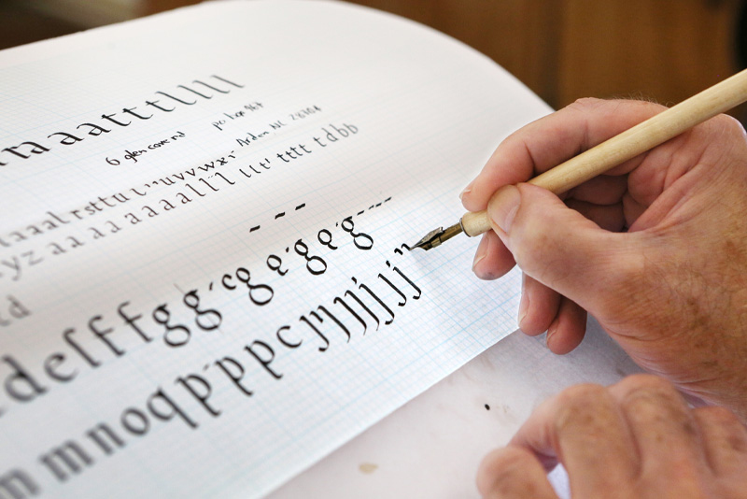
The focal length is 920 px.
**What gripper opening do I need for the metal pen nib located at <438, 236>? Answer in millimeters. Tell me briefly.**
Somewhere near 6 mm.

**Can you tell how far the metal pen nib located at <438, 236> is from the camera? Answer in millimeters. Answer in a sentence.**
It's roughly 374 mm from the lens.

